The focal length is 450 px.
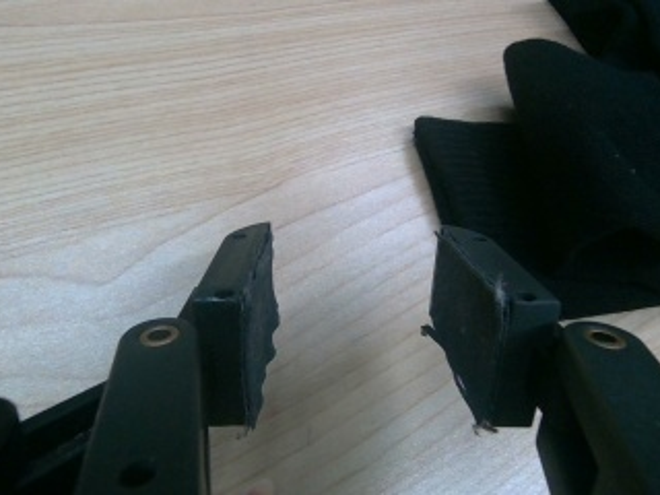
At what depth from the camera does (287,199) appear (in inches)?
5.52

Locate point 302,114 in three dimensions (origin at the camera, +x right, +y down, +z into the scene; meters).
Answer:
(-0.010, -0.047, 0.157)

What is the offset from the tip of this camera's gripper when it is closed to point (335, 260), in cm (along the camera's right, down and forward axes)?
(-0.4, -0.4, 2.0)

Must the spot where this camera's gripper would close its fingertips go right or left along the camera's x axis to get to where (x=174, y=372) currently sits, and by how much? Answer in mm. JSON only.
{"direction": "left", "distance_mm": 27}

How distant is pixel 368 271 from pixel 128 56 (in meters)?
0.11

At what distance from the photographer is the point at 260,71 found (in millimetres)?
162

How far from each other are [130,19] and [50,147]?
62 millimetres

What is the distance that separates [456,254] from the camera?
0.09 m

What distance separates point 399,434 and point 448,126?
0.10 m

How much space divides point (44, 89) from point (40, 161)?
29 millimetres

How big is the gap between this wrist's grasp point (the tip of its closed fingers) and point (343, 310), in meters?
0.02

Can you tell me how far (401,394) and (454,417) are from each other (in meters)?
0.01

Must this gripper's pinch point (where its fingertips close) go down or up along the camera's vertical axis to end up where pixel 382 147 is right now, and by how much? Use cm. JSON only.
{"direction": "up", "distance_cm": 4.2}

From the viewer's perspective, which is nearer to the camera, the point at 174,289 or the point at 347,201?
the point at 174,289

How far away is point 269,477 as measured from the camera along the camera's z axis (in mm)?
105

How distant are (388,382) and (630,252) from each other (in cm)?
8.8

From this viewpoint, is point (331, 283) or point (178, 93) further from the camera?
point (178, 93)

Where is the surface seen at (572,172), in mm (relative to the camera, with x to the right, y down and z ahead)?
(72, -22, 135)

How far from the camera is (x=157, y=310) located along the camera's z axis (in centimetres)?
11.7

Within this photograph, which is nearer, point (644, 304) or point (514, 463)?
point (514, 463)

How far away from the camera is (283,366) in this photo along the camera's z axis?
117mm

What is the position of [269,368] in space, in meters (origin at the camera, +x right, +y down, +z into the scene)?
(-0.016, 0.031, 0.116)

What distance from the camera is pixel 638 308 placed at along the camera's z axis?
5.67 inches

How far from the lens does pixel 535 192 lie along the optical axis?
15.2 centimetres

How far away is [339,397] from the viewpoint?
0.381 ft
